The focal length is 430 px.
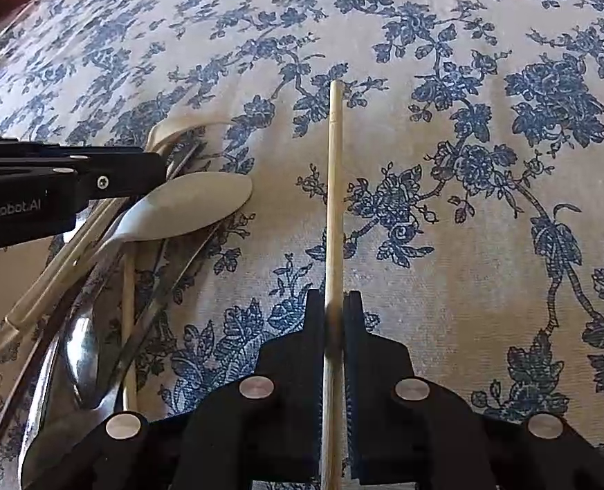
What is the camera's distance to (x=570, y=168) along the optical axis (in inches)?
5.70

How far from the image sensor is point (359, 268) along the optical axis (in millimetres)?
150

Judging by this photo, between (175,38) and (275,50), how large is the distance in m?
0.10

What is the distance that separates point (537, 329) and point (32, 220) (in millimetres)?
150

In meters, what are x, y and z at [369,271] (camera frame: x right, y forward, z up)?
(0.024, 0.149, -0.009)

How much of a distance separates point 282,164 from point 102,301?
0.334ft

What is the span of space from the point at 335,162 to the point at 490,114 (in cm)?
7.5

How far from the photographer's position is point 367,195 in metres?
0.17

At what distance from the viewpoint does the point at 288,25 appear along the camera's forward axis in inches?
10.09

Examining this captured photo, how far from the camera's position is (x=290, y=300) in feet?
0.50

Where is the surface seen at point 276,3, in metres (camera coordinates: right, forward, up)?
(-0.022, 0.281, 0.179)

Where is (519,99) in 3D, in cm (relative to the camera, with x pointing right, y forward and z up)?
(10.0, 17.0, 6.6)

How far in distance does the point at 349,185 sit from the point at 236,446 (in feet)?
0.40

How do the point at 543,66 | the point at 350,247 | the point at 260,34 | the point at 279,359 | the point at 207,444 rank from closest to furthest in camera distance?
the point at 207,444 < the point at 279,359 < the point at 350,247 < the point at 543,66 < the point at 260,34

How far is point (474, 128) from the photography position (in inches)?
6.59

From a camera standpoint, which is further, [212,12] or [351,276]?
[212,12]

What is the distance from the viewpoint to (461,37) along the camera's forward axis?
0.20m

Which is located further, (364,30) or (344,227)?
(364,30)

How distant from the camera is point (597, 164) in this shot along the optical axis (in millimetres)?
142

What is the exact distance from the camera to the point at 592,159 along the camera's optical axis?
5.65 inches

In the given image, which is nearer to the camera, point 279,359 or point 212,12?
point 279,359

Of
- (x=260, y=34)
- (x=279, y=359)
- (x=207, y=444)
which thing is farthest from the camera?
(x=260, y=34)
